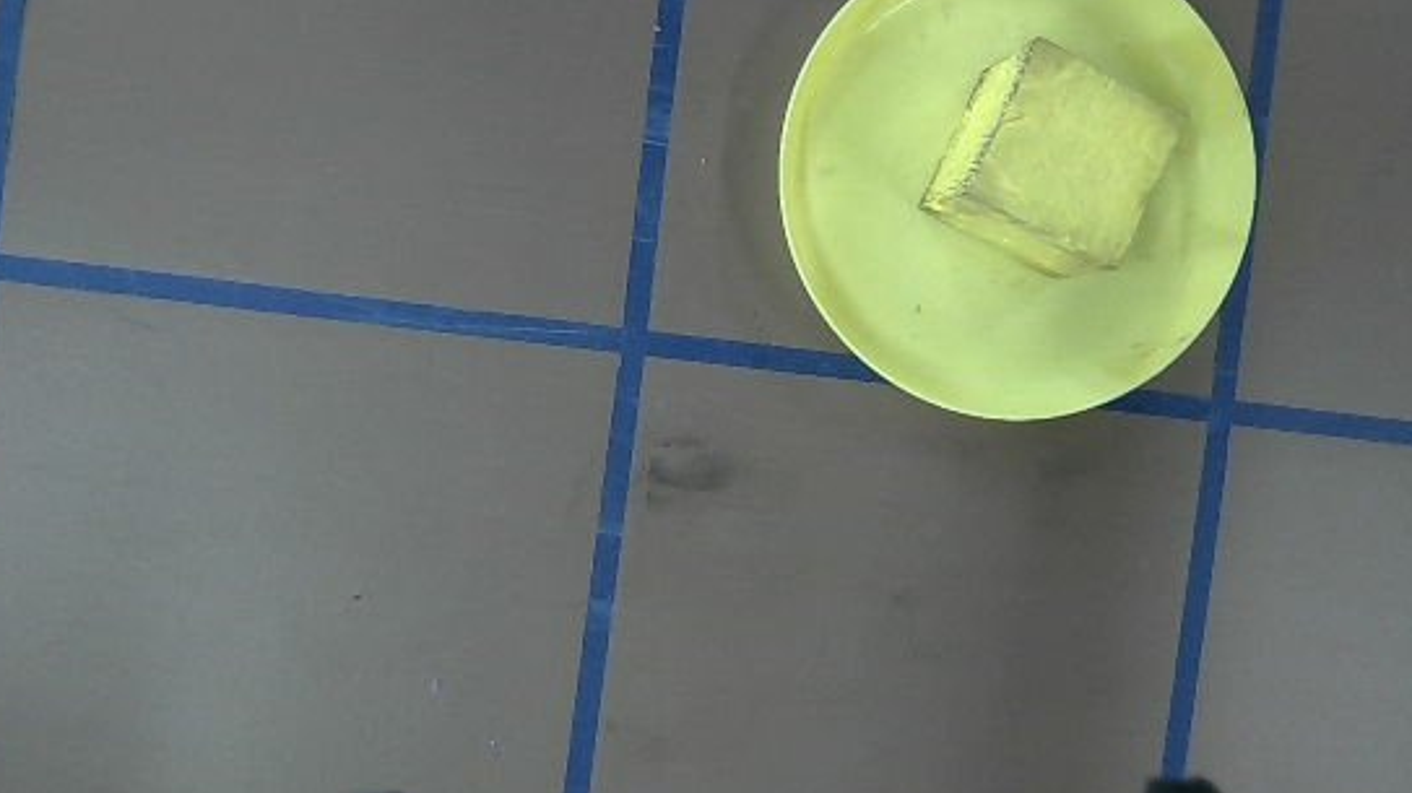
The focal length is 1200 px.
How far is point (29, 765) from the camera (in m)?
0.452
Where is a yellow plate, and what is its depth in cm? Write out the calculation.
Pixel: (992, 339)
Edge pixels: (781, 174), (1254, 174)
Size in pixels = 1254 − 781 = 473 px
Physical size ≈ 18.3 cm
Distance from the camera = focal length × physical size / size in pixels = 1200 × 18.3 / 473 = 46.4 cm
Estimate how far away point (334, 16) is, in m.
0.451
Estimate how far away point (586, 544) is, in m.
0.465
